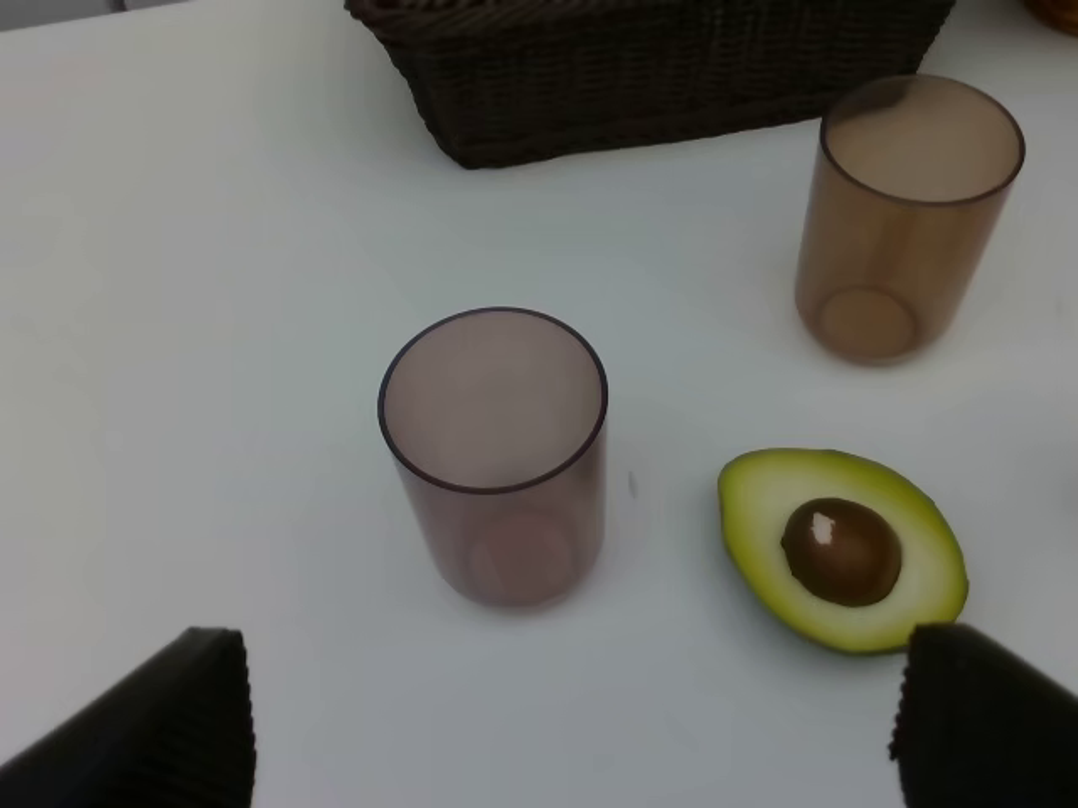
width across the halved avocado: 3.0 inches
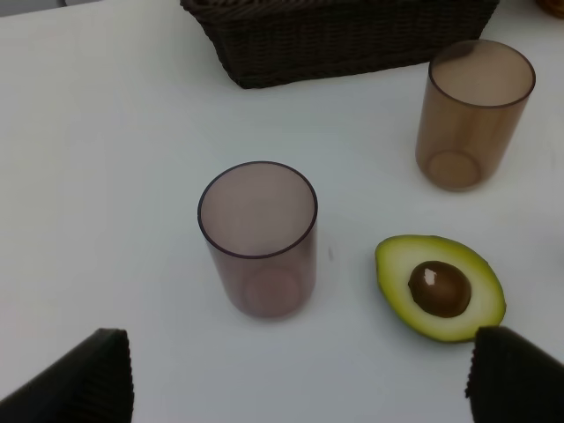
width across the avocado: 3.0 inches
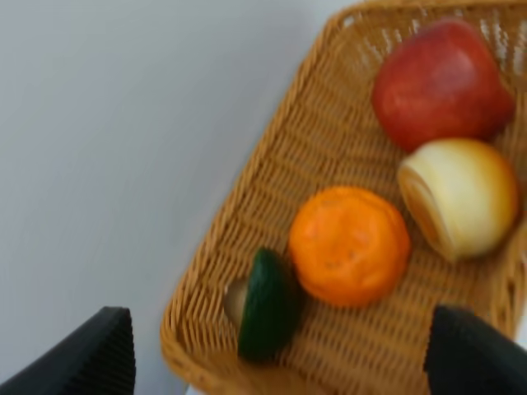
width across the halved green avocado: 1.9 inches
